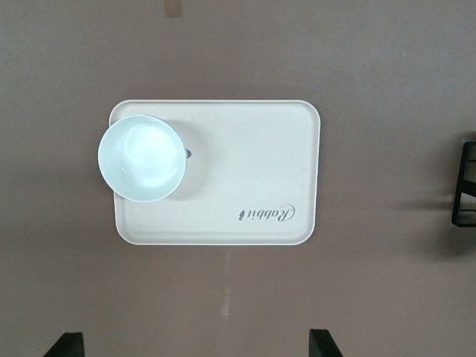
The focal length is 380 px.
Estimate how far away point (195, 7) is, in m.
0.52
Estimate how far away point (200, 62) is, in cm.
54.0
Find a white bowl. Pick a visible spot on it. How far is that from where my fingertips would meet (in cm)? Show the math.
Where the fingertips would meet: pixel (199, 338), depth ≈ 16.4 cm
White bowl: pixel (142, 155), depth ≈ 55.4 cm
Forward = object depth − fingertip depth = 55.4 − 16.4 = 39.0 cm
Right of the fingertips ≈ -10.6 cm
Down from the fingertips ≈ -11.9 cm
Distance = √(forward² + right² + down²) = √(39.0² + (-10.6)² + (-11.9)²) = 42.1 cm
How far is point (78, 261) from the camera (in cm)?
61.1
